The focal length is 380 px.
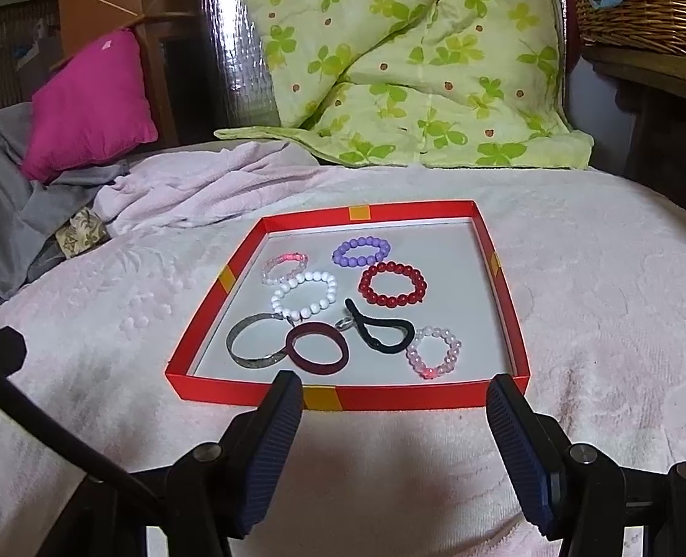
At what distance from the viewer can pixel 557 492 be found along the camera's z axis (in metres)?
0.061

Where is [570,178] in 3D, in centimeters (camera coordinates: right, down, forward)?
(38.4, -17.3, 55.1)

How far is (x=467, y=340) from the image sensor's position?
0.938 ft

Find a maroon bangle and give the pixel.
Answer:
(317,348)

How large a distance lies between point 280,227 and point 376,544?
38.2 cm

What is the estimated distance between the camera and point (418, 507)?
0.187 meters

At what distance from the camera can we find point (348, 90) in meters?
0.845

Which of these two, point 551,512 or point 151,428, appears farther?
point 151,428

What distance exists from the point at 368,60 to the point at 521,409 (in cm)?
89.8

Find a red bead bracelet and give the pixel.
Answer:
[392,283]

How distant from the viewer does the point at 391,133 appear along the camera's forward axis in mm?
752

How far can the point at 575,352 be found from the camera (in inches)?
10.24

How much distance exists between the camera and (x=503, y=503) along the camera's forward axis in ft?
0.578

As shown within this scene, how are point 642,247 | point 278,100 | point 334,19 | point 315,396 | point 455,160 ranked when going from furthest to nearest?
point 278,100, point 334,19, point 455,160, point 642,247, point 315,396

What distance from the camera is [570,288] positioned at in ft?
1.054

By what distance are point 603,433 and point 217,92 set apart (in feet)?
3.990

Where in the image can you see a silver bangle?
[255,348]

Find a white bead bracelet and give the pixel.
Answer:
[302, 294]

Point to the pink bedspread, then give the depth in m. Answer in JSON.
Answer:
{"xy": [633, 312], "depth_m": 0.279}

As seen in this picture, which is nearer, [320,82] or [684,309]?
[684,309]

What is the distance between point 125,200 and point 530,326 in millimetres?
728

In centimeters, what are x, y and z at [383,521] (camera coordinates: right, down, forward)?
(1.9, 13.8, 18.4)

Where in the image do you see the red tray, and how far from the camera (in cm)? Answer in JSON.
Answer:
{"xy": [500, 288], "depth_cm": 30.8}
